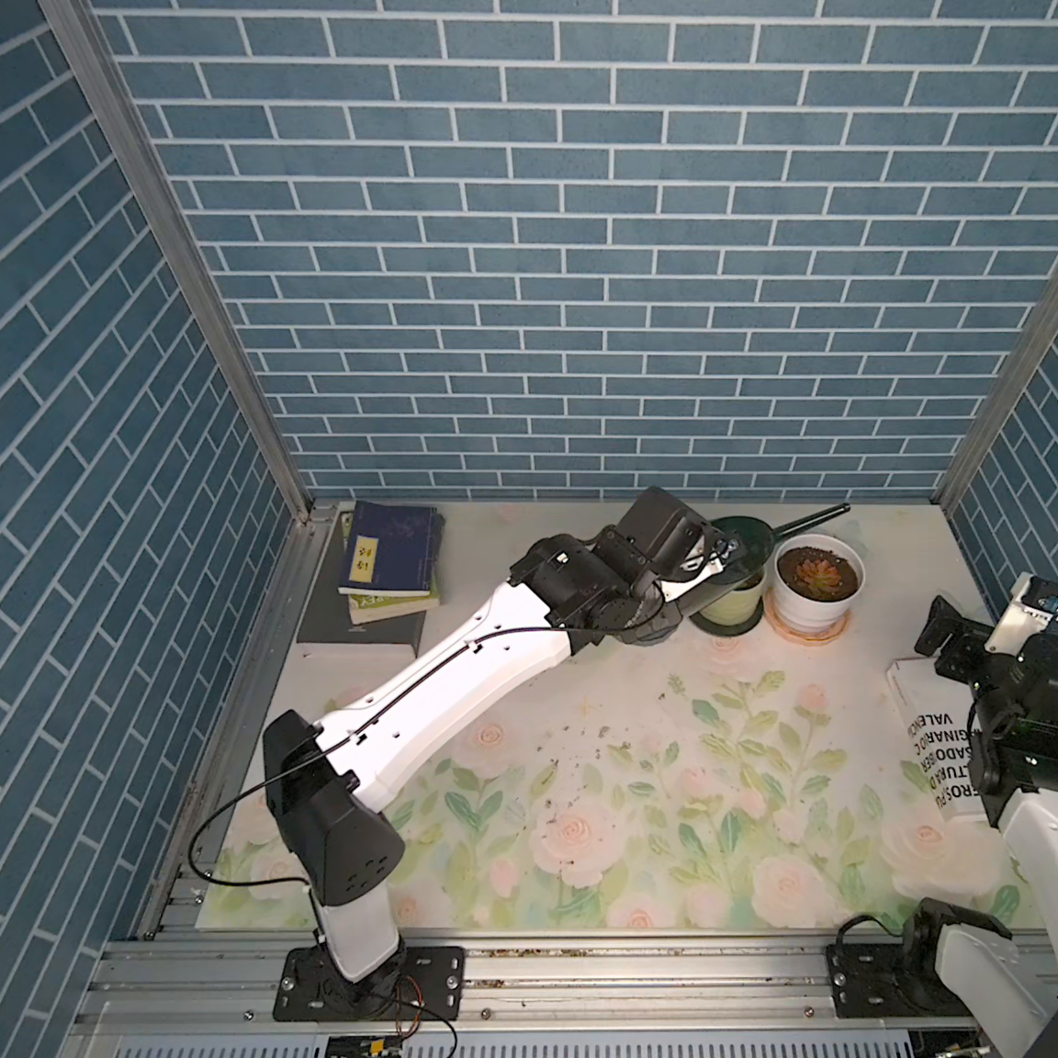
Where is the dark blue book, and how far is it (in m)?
(377, 528), 1.087 m
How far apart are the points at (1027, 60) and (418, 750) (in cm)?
96.1
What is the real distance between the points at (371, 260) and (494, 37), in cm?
31.5
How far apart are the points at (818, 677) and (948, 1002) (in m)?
0.429
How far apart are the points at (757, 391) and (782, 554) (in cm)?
27.2
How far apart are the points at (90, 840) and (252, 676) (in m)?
0.324
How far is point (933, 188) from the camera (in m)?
0.859
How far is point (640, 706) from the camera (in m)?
0.978
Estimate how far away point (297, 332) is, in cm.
100.9
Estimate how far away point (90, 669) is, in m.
0.749
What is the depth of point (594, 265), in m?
0.931
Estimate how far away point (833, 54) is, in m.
0.745
